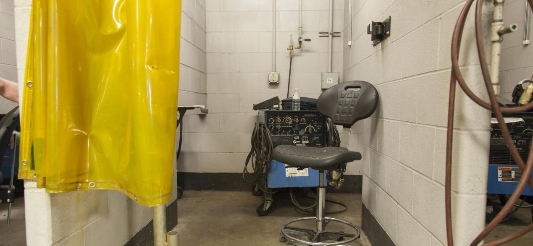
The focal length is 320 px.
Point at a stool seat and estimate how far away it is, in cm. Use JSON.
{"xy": [314, 156], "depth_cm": 157.9}
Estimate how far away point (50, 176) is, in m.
1.146
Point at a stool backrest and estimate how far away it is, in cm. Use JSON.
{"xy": [348, 102], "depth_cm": 187.4}
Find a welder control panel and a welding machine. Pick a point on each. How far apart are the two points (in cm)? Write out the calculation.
Welder control panel: pixel (295, 127), depth ≈ 236.8 cm
Welding machine: pixel (290, 136), depth ≈ 236.7 cm
Offset across the image ≈ 7.6 cm
Depth offset = 236.8 − 236.7 = 0.1 cm
Straight-line distance = √(offset across the image² + depth offset²) = √(7.6² + 0.1²) = 7.6 cm
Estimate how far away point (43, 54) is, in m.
1.127
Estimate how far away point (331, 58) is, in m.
2.856
